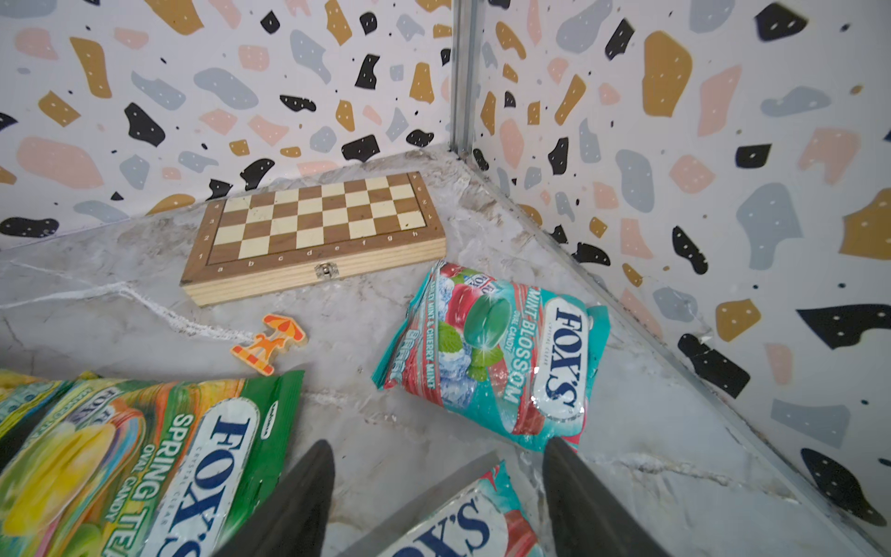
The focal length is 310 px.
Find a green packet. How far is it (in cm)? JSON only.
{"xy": [146, 467], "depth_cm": 18.1}
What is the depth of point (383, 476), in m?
0.20
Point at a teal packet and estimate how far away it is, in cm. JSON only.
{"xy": [496, 349], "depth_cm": 21.8}
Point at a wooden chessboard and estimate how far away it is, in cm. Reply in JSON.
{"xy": [289, 238], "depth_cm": 30.6}
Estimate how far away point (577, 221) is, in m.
0.38
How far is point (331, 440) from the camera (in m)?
0.22
